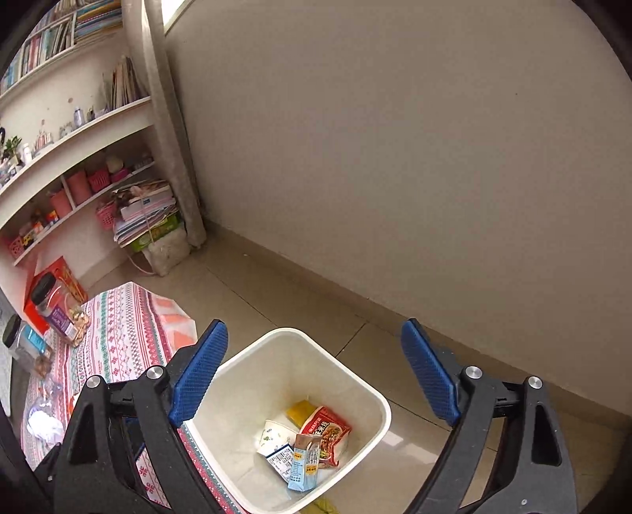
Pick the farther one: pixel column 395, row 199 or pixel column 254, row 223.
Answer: Pixel column 254, row 223.
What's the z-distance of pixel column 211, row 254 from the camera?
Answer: 1.024 metres.
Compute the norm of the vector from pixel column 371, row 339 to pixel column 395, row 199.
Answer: 0.381 metres.
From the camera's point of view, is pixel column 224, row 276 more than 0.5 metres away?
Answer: Yes.
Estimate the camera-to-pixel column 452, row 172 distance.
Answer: 0.325 metres.
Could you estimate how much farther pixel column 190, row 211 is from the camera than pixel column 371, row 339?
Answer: 0.333 metres.
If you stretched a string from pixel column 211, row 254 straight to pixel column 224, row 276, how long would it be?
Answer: 0.189 metres.
